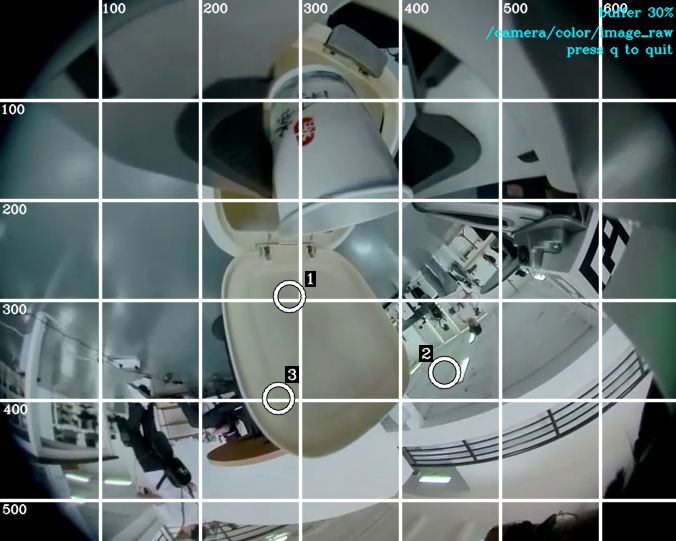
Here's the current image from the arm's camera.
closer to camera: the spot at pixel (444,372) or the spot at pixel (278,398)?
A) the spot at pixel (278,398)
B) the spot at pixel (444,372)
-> A
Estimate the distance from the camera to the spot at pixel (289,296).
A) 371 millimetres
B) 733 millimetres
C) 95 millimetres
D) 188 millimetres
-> D
